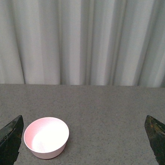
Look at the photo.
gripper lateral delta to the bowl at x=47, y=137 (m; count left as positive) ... +0.074
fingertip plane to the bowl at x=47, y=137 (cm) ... 22.8
